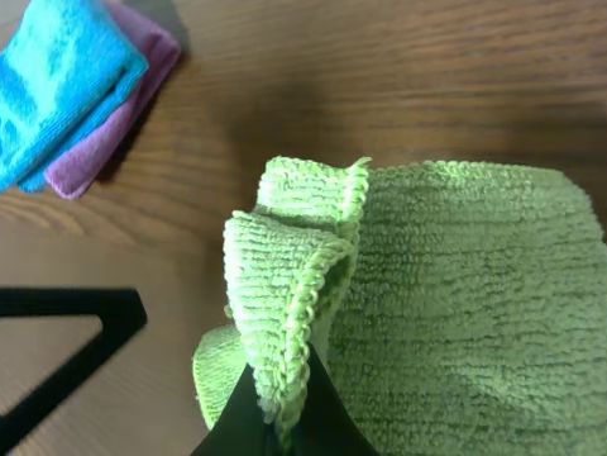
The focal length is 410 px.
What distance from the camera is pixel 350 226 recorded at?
104 millimetres

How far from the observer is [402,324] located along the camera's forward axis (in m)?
0.123

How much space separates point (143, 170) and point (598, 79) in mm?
262

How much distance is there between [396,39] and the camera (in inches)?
7.90

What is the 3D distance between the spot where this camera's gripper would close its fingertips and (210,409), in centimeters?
8.4

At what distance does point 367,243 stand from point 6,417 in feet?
0.380

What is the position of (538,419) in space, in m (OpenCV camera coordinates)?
(0.060, 0.049, 0.109)

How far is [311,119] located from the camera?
0.218 metres

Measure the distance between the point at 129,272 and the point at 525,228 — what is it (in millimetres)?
240

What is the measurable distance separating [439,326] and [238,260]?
0.209 feet

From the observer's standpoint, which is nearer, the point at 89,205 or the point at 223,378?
the point at 223,378

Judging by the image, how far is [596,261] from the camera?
118 mm

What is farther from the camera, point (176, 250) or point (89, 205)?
point (89, 205)

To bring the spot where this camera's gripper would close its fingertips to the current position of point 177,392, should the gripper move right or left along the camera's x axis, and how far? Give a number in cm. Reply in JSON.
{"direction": "left", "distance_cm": 6.5}

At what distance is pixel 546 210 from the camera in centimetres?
12.1

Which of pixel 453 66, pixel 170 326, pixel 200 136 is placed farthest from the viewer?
pixel 200 136

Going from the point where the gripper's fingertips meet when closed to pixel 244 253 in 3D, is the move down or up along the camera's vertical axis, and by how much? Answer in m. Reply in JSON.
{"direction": "up", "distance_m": 0.029}

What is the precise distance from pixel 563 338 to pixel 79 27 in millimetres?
314

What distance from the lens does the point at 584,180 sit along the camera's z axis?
148 mm

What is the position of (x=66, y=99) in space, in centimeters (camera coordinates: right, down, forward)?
(-16.0, -8.7, 26.6)

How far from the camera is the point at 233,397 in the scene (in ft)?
0.227

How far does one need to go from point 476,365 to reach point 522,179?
0.182 ft

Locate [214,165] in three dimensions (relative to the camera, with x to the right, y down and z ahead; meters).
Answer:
(-0.055, -0.039, 0.251)

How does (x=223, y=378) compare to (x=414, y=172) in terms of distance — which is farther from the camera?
(x=223, y=378)

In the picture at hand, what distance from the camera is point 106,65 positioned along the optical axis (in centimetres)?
26.0

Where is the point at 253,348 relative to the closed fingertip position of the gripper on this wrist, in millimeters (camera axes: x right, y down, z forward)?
(-3, -11, -17)

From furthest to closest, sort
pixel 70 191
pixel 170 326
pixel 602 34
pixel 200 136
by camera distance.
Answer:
pixel 70 191, pixel 200 136, pixel 170 326, pixel 602 34
